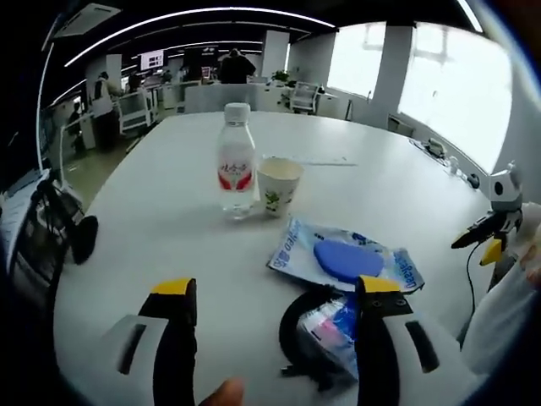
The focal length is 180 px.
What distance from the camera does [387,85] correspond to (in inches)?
80.87

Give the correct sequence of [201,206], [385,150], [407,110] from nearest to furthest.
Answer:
[201,206], [385,150], [407,110]

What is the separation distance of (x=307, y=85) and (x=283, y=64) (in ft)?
9.089

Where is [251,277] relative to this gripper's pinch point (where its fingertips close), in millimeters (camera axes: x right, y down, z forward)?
(-28, 47, 88)

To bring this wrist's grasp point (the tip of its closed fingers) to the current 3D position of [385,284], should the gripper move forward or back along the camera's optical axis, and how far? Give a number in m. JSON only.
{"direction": "back", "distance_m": 0.045}

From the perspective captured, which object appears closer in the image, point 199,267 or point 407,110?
point 199,267

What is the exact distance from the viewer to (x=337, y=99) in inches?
114.48

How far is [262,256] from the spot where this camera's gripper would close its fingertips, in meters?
0.119

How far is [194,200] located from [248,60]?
8.328 feet

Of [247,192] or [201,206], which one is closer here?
[247,192]

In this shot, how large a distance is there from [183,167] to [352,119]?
4.441ft

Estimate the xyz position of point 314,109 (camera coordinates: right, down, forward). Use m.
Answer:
(0.734, -1.702, 2.964)

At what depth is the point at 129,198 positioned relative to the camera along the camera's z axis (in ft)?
0.931

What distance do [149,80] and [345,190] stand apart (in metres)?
3.656

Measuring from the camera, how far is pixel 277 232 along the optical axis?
276 millimetres

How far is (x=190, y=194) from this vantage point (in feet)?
1.039

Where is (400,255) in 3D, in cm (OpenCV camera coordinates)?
(19.9, 8.6, 22.5)

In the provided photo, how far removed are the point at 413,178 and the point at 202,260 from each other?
28.29 inches

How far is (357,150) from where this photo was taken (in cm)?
61.3

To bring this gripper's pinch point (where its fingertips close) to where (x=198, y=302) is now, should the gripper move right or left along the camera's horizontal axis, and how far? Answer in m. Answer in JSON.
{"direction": "left", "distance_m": 0.090}

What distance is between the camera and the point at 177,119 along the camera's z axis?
707 mm

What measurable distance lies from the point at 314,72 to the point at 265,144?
5.077 m

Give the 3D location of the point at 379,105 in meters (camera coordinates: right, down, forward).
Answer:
(1.784, -1.646, 2.373)

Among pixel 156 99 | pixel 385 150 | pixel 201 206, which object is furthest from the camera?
pixel 156 99

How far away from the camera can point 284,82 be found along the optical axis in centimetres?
294.3

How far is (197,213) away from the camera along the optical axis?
0.931 feet

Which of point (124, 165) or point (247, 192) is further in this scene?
point (124, 165)
